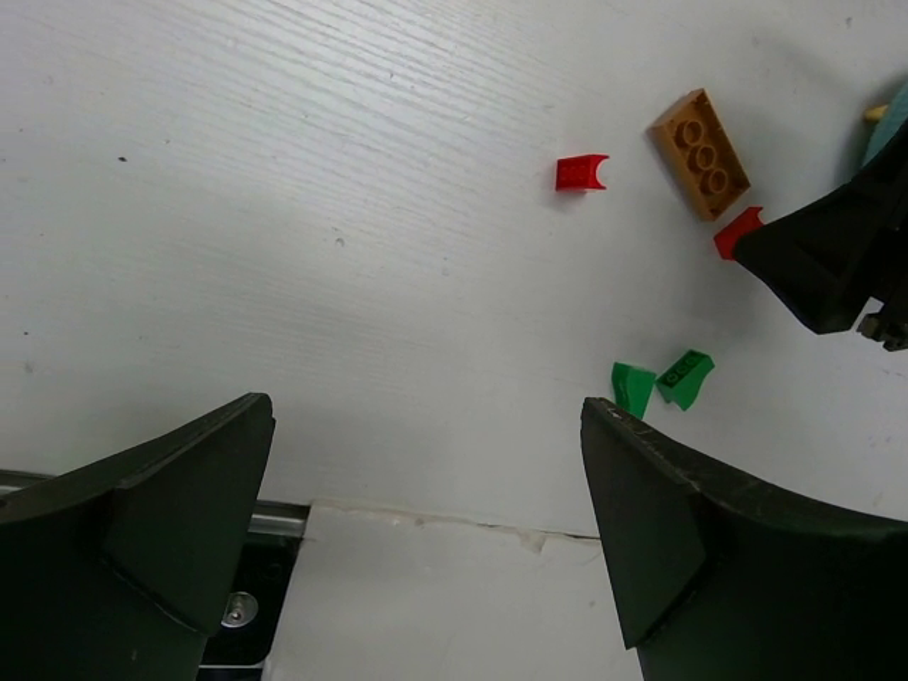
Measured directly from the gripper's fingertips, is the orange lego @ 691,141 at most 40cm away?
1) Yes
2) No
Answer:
1
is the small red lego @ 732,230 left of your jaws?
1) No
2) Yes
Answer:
1
